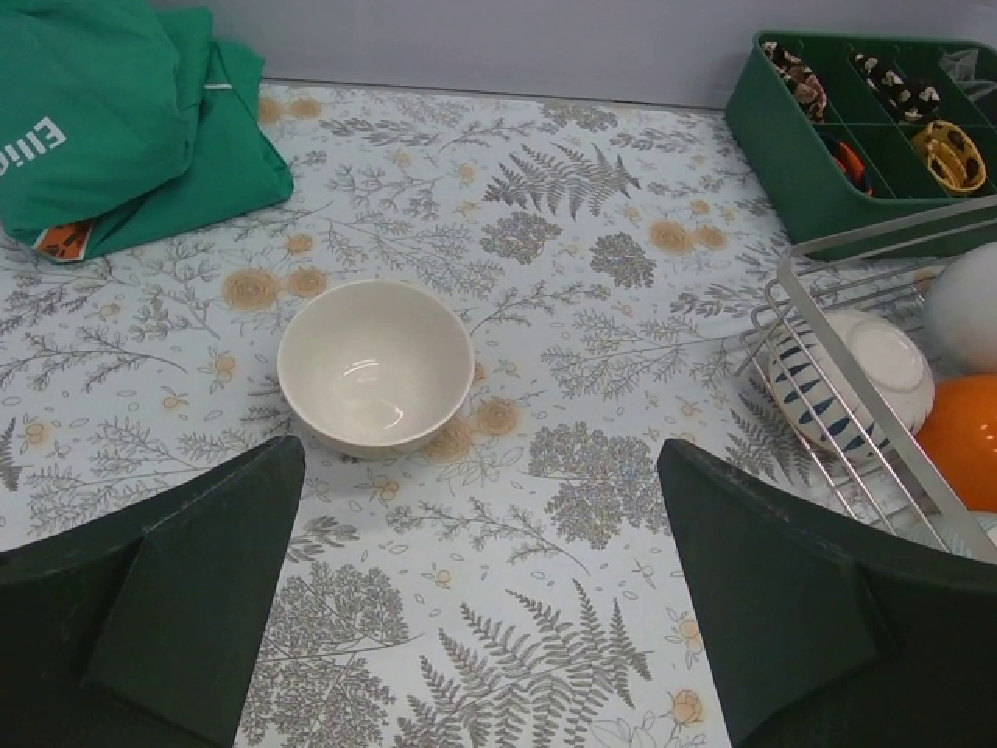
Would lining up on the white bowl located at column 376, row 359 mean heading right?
No
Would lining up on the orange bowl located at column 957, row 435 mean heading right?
Yes
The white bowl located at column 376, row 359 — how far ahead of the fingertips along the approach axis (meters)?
0.201 m in the pointing direction.
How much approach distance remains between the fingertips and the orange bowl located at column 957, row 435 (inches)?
6.1 in or so.
